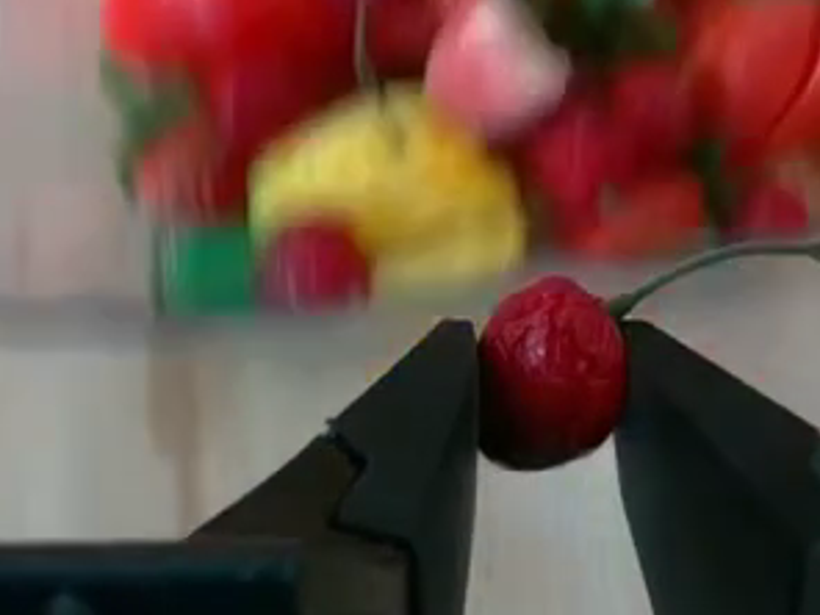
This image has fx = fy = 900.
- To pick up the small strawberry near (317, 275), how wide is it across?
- about 20 millimeters
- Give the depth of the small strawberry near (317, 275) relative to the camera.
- about 161 millimeters
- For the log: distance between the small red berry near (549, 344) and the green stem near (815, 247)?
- about 145 millimeters
